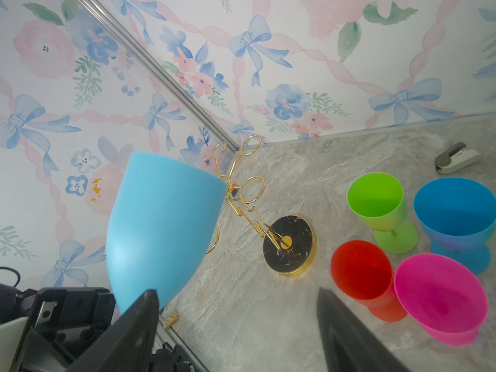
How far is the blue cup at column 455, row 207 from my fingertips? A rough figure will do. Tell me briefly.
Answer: approx 41 centimetres
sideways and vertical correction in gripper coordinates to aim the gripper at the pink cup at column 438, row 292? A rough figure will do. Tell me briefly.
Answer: You'd move 31 centimetres right and 20 centimetres down.
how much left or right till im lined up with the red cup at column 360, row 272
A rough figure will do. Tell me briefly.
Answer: My estimate is 22 centimetres right.
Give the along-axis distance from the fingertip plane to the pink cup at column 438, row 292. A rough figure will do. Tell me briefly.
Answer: 15 centimetres along the approach axis.
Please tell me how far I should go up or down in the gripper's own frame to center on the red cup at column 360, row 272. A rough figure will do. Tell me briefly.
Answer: Move 22 centimetres down.
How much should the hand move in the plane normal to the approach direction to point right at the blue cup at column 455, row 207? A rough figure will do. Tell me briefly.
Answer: Shift 33 centimetres right and 10 centimetres down.
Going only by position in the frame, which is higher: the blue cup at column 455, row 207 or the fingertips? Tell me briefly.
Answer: In the frame, the blue cup at column 455, row 207 appears higher than the fingertips.
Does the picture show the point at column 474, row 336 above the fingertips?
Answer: No.
